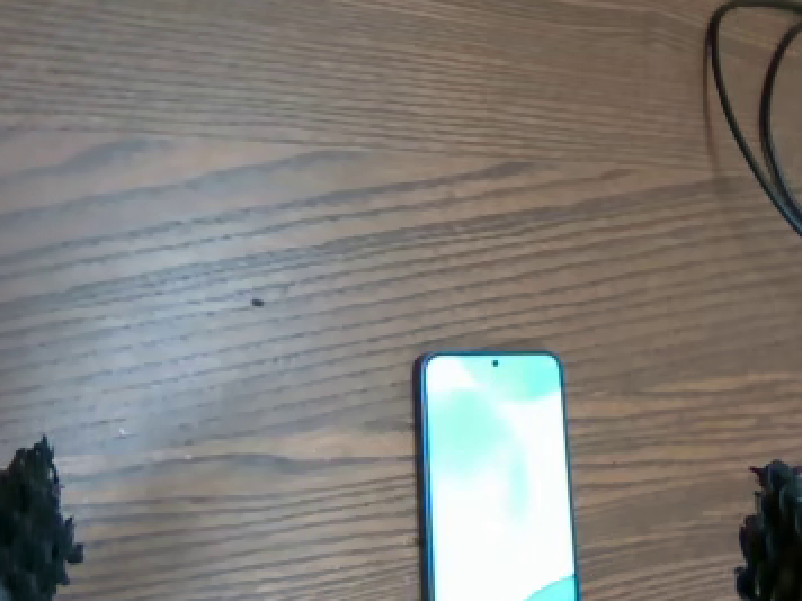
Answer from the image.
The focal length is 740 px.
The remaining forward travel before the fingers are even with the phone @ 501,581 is 15 cm.
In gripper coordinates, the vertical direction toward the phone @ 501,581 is down.
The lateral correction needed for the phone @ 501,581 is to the right.
